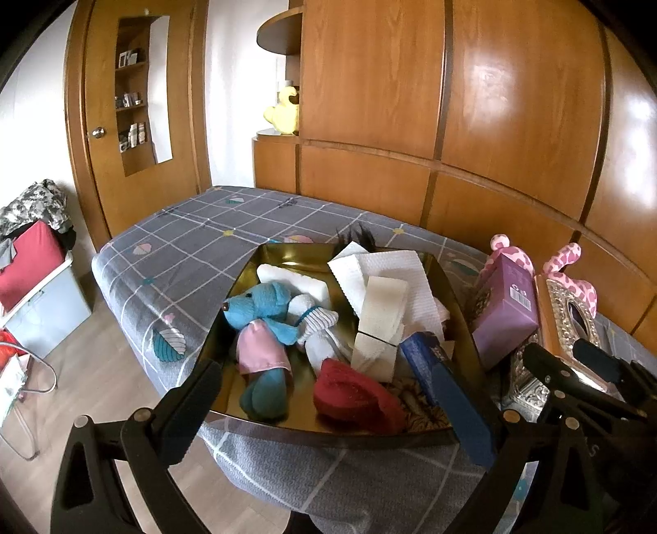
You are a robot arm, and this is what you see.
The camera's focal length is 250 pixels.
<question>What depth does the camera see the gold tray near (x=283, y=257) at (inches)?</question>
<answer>15.5 in</answer>
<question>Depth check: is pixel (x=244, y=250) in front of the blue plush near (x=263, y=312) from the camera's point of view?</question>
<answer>no</answer>
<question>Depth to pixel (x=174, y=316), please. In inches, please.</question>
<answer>12.2 in</answer>
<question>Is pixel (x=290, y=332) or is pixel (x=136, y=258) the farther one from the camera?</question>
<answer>pixel (x=136, y=258)</answer>
